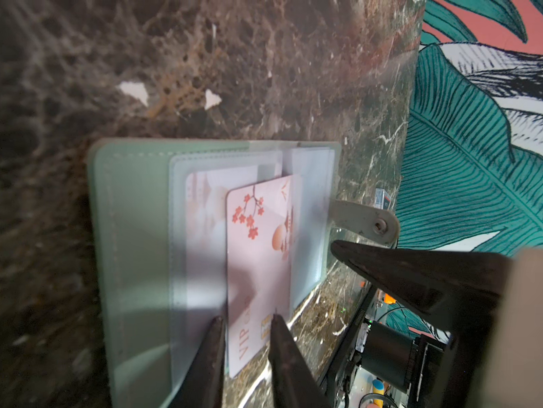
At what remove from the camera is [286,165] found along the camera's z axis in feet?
0.386

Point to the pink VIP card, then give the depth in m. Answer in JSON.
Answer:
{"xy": [257, 247], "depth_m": 0.108}

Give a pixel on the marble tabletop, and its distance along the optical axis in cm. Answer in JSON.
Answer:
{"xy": [244, 70], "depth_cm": 9.3}

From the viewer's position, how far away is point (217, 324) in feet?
0.281

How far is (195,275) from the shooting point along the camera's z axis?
81mm

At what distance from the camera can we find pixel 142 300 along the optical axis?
6.6 cm

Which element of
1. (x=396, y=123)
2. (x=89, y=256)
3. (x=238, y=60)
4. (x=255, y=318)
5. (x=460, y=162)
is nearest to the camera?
(x=89, y=256)

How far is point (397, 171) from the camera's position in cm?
43.8

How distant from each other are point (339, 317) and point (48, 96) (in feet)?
1.009

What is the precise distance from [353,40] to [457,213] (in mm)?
479

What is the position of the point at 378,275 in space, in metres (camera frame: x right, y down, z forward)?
(0.065, 0.041, 0.152)

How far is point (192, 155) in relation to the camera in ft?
0.235

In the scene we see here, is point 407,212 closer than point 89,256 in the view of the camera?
No

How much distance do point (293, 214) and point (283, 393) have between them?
7.9 cm

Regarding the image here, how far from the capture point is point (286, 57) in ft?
0.379

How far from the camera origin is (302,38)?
0.124 meters

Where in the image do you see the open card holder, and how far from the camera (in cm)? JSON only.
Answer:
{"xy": [131, 230], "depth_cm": 6.0}

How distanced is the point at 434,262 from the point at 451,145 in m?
0.477

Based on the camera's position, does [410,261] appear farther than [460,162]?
No

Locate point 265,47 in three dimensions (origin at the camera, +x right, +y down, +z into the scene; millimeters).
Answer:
(-3, -66, 102)
